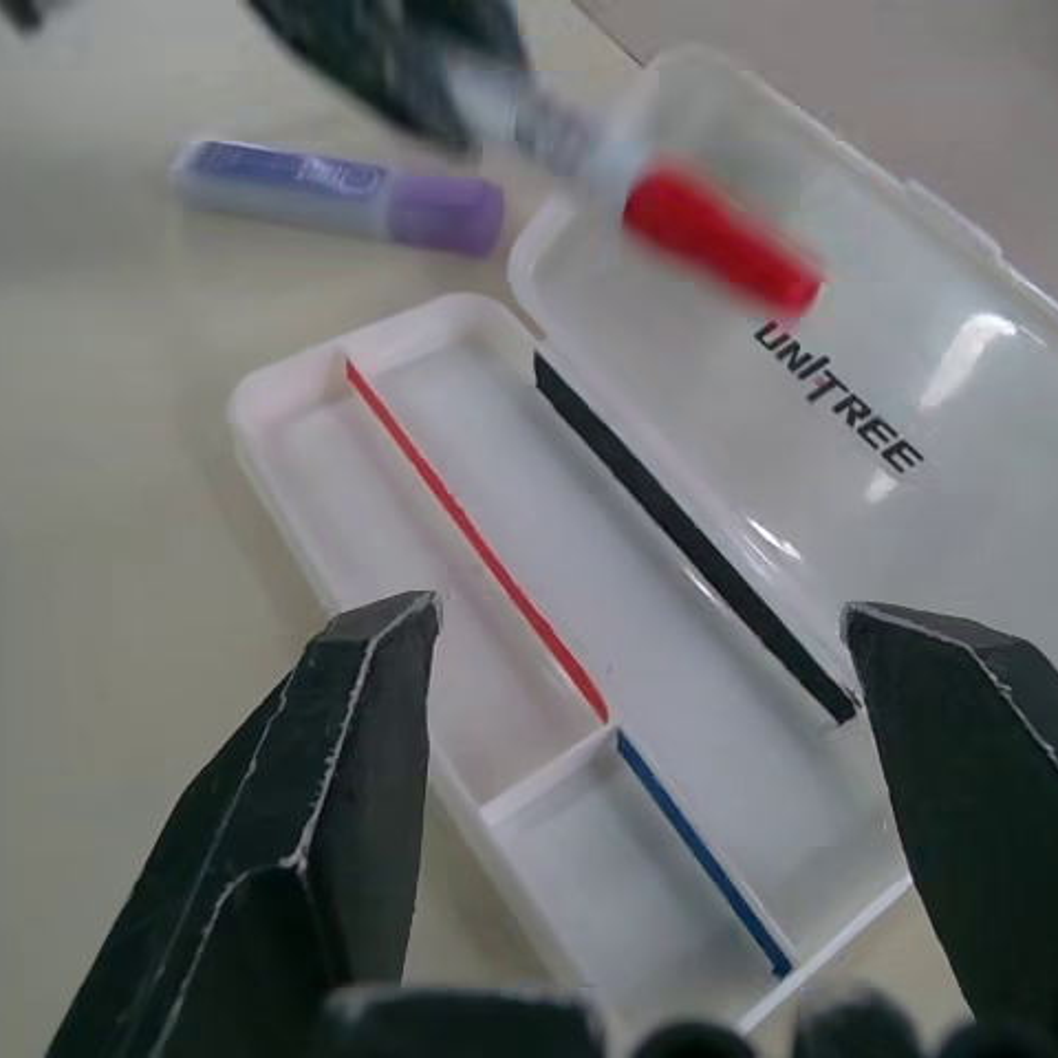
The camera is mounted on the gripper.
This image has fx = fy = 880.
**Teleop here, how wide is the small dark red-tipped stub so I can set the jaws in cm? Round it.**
Approx. 1 cm.

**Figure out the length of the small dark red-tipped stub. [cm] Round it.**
Approx. 4 cm.

